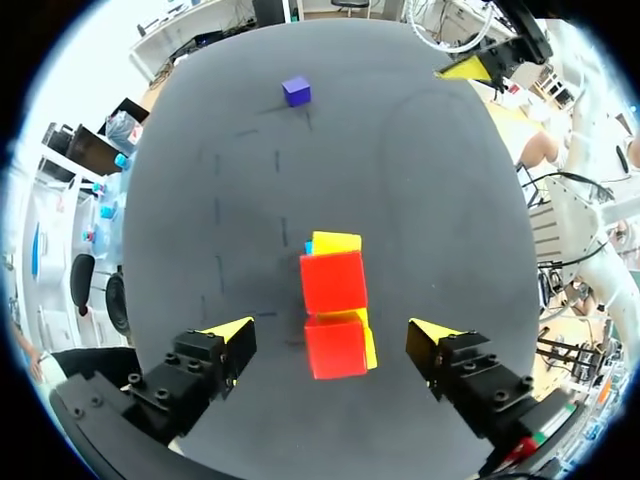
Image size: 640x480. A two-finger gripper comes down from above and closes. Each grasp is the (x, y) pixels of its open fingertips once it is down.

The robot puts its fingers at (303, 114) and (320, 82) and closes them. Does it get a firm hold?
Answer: No

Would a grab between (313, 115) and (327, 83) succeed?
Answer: No

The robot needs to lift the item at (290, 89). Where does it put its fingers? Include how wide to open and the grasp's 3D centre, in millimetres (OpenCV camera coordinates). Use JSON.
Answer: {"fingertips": [[279, 102], [314, 90]], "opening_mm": 54, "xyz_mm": [-47, -214, 246]}

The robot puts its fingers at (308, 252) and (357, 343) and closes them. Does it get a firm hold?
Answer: No

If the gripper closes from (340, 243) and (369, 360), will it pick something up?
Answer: Yes

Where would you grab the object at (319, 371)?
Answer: [[292, 310], [376, 307]]

